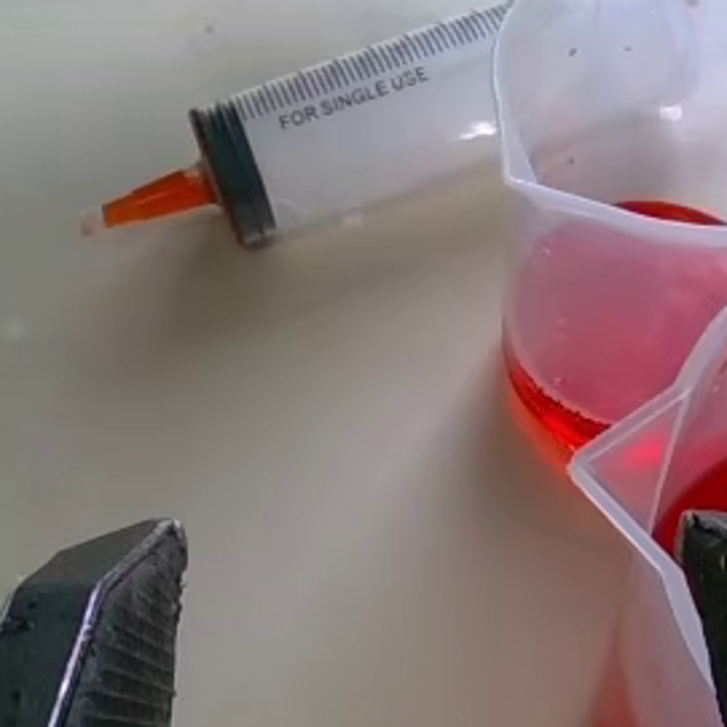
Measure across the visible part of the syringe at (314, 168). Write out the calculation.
Actual size ≈ 3.8 cm
Edges: (283, 79), (332, 218)
Size in the image = sqrt((332 - 283)^2 + (218 - 79)^2) = 147 px
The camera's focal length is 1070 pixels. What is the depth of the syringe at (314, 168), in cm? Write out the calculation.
Distance = focal length * actual size / size in the image = 1070 * 3.8 / 147 = 27.7 cm
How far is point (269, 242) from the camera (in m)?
0.292
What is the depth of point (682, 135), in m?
0.266
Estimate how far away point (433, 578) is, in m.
0.244
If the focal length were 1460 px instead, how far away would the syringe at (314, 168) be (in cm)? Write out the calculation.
Distance = focal length * actual size / size in the image = 1460 * 3.8 / 147 = 37.7 cm
